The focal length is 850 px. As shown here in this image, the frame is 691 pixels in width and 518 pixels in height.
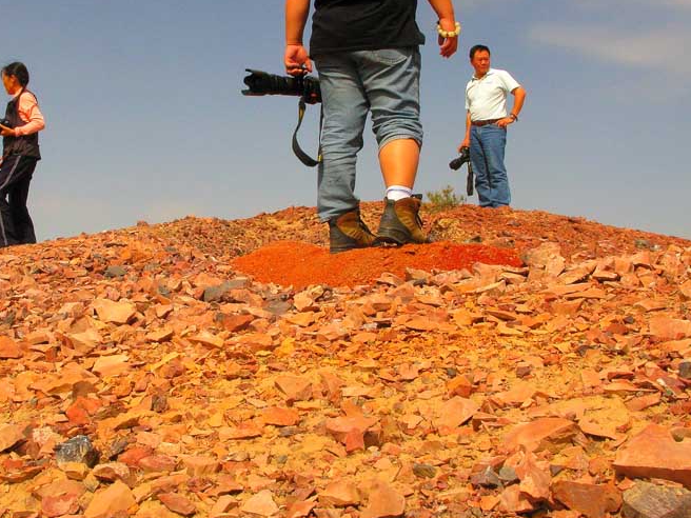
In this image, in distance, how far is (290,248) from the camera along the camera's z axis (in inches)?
214

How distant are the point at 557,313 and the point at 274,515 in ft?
5.47

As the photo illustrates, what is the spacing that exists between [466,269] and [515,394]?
6.03ft

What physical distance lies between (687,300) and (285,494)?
196cm

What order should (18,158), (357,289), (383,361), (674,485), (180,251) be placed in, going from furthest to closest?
(18,158) > (180,251) > (357,289) > (383,361) > (674,485)

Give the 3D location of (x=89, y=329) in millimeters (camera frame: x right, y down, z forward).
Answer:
(-1146, 313, 3751)

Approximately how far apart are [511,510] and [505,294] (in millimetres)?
1717

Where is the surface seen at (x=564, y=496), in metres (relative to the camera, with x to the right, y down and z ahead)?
(0.53, 0.58, 2.13)

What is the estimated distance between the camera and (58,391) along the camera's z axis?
3074 millimetres

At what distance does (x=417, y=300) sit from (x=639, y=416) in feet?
4.35

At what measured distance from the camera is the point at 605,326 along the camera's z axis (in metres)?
3.18

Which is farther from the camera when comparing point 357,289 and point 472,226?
point 472,226

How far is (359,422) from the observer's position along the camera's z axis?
8.31 feet

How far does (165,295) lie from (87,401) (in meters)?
1.46

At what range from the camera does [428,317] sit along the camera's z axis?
3417mm

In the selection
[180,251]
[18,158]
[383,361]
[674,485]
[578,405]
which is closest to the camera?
[674,485]

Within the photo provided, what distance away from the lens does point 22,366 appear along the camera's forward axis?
3.44 meters

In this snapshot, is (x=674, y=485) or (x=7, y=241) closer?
(x=674, y=485)

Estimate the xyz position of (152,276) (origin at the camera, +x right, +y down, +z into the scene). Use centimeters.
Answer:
(-111, 10, 485)

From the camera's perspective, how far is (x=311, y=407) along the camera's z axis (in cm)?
274

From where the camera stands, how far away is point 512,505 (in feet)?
6.98

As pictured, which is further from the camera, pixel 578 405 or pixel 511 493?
pixel 578 405

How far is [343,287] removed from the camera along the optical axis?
4.24 meters
